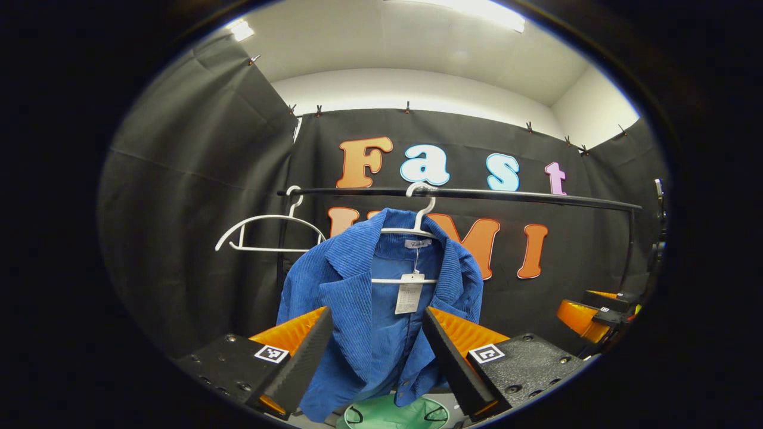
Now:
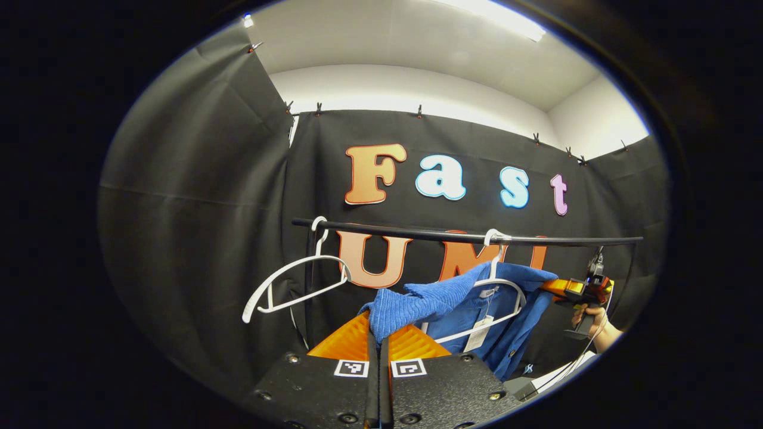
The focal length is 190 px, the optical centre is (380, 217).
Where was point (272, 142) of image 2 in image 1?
[277, 139]
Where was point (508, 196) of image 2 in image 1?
[495, 182]
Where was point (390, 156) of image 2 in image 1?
[377, 147]
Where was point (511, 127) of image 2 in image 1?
[504, 118]
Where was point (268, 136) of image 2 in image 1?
[273, 135]
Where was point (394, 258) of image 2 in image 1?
hidden
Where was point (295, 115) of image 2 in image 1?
[299, 117]
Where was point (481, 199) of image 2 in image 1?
[465, 184]
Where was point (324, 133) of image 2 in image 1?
[322, 131]
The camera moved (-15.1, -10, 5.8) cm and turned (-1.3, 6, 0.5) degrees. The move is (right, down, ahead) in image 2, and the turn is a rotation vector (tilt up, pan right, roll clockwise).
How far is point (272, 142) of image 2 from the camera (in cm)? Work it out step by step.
Match in image 1: (277, 139)
Lens distortion: too large to triangulate
Depth ≈ 71.6 cm
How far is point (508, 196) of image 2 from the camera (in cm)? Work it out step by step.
Match in image 1: (495, 182)
Lens distortion: too large to triangulate
Depth ≈ 75.5 cm
